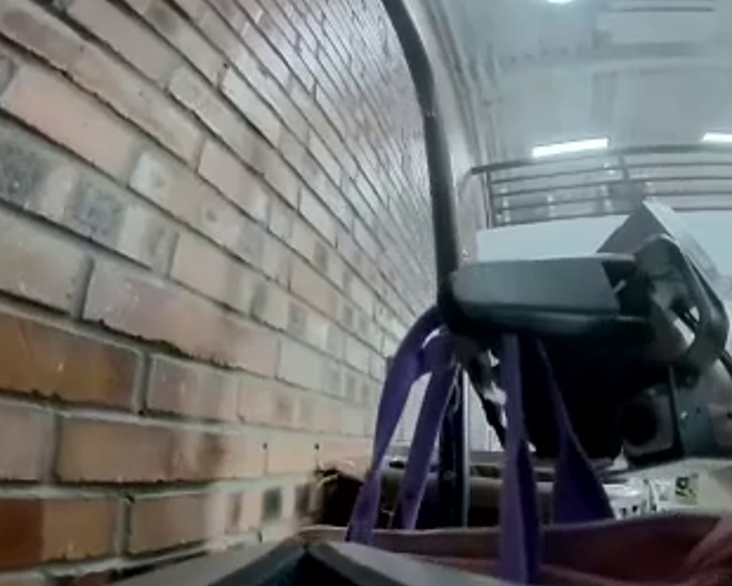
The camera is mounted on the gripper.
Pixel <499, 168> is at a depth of 443.9cm.
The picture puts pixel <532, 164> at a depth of 434.5cm.
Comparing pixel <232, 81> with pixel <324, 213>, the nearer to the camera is pixel <232, 81>.
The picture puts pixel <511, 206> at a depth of 430.1cm.
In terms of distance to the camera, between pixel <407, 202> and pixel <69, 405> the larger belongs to pixel <407, 202>.
